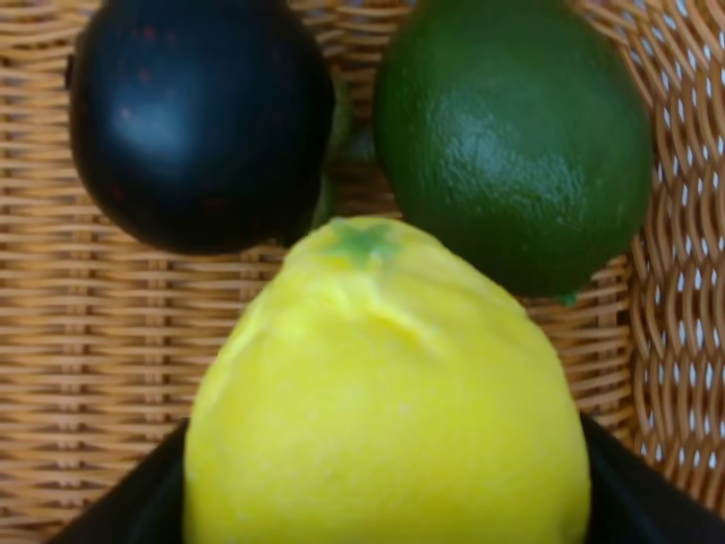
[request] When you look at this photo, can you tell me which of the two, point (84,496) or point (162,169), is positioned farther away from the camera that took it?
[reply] Point (162,169)
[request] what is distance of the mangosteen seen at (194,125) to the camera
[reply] Approximately 0.152 m
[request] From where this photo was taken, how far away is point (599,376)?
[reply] Approximately 0.214 m
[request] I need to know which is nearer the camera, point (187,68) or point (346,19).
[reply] Point (187,68)
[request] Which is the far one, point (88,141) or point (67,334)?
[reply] Point (67,334)
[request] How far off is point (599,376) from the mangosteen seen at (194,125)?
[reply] Approximately 0.143 m
